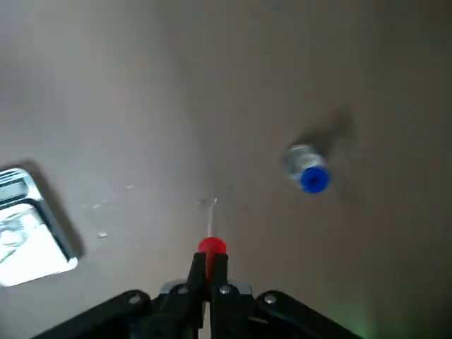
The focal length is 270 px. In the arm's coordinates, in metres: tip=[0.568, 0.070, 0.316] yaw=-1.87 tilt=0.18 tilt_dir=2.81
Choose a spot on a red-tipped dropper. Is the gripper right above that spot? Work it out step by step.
Red-tipped dropper: at (211, 244)
Going straight down, the gripper lands at: (223, 148)
Error right in the picture ≈ 0.000 m
Error up in the picture ≈ 0.008 m (measured in the arm's xy plane; from this camera angle, the point appears below the landing spot)
Picture right, in the arm's axes = (cos(yaw), sin(yaw)) = (cos(-1.87), sin(-1.87)) = (-0.295, -0.956)
Picture up, in the arm's axes = (-sin(yaw), cos(yaw)) = (0.956, -0.295)
Move = error right · picture right + error up · picture up = 0.000 · (-0.295, -0.956) + 0.008 · (0.956, -0.295) = (0.008, -0.002) m
New position = tip + move = (0.568, 0.070) + (0.008, -0.002) = (0.576, 0.068) m
Distance to move = √(0.008² + (-0.002)²) = 0.008 m
Lined up (within 0.02 m)? 0.008 < 0.02, so yes
